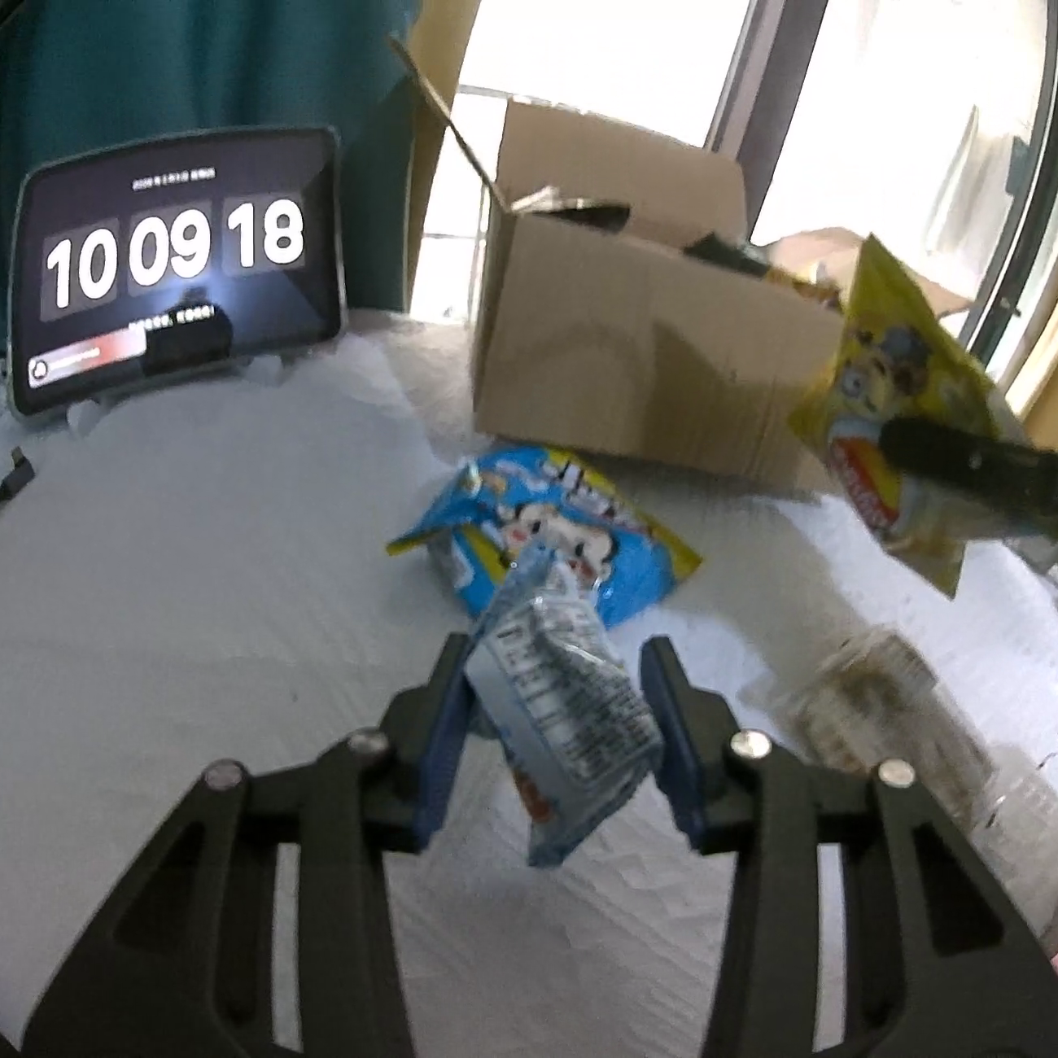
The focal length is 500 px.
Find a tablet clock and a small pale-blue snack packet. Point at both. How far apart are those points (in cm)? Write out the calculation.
Tablet clock: at (177, 261), depth ≈ 21.7 cm
Small pale-blue snack packet: at (559, 709), depth ≈ 9.0 cm
Offset across the image ≈ 31.9 cm
Depth offset = 21.7 − 9.0 = 12.7 cm
Straight-line distance = √(offset across the image² + depth offset²) = √(31.9² + 12.7²) = 34.3 cm
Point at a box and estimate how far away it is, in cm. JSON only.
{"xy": [640, 359], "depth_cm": 23.6}
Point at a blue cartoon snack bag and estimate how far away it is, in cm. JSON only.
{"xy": [559, 522], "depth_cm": 19.1}
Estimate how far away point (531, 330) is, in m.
0.219
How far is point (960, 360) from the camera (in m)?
0.128
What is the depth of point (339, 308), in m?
0.307
